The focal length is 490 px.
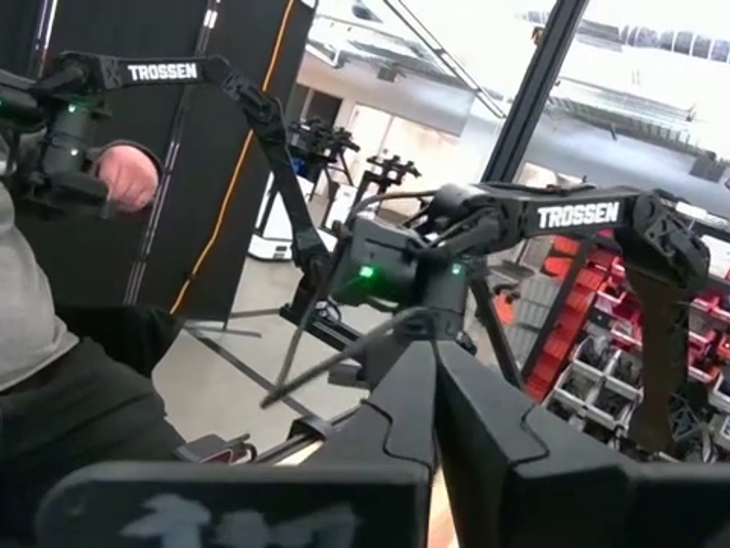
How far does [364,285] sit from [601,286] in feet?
6.760

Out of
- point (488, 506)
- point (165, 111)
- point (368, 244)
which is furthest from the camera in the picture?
point (165, 111)

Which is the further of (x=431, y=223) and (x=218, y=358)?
(x=218, y=358)

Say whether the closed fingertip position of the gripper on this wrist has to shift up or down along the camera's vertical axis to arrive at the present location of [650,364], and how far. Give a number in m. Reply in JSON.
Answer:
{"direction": "down", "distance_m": 0.090}

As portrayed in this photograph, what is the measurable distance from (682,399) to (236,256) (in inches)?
82.53

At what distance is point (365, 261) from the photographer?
1.332 ft

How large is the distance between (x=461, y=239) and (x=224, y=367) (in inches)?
76.72

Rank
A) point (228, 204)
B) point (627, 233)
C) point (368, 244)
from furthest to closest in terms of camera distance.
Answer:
1. point (228, 204)
2. point (627, 233)
3. point (368, 244)

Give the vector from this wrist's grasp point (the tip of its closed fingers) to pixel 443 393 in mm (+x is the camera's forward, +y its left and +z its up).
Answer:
(-23, 1, -2)

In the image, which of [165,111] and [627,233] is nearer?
[627,233]

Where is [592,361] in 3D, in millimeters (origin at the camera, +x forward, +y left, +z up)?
(2109, -994, -382)

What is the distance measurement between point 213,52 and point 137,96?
0.322 meters

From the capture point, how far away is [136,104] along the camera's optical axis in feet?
5.614

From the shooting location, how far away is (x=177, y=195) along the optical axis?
6.552 ft

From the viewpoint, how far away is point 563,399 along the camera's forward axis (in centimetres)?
210.8

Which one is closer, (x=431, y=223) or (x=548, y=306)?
(x=431, y=223)

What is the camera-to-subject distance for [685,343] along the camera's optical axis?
21.12 inches

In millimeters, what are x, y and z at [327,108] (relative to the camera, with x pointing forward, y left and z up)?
(4758, 354, 1586)

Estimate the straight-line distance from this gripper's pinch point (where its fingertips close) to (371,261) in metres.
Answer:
0.300

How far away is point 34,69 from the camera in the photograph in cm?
141.5

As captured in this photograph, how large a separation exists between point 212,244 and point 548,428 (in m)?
2.304

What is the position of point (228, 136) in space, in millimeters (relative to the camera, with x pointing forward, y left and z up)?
(2054, 560, 568)

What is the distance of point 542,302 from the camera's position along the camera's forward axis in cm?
245.5

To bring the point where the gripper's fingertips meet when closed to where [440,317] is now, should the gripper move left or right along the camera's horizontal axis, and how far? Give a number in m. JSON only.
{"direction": "right", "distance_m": 0.049}

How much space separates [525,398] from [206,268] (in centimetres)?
234.2

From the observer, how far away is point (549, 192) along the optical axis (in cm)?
46.2

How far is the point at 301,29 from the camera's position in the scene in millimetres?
2039
